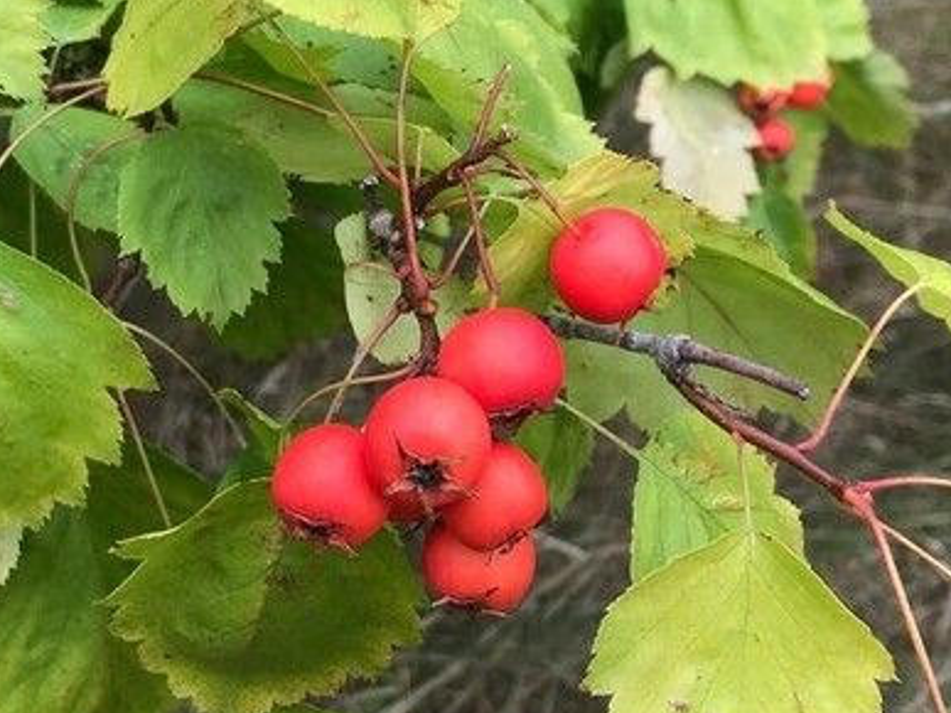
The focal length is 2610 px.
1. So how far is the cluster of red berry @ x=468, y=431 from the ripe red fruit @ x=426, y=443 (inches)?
0.2 in
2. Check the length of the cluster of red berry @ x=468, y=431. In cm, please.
5.2 cm
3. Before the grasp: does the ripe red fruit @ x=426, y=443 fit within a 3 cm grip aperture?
Yes
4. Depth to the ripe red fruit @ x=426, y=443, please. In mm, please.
295 mm
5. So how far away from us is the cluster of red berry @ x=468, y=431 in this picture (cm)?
29.6 cm
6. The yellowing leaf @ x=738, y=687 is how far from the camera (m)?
0.331 m
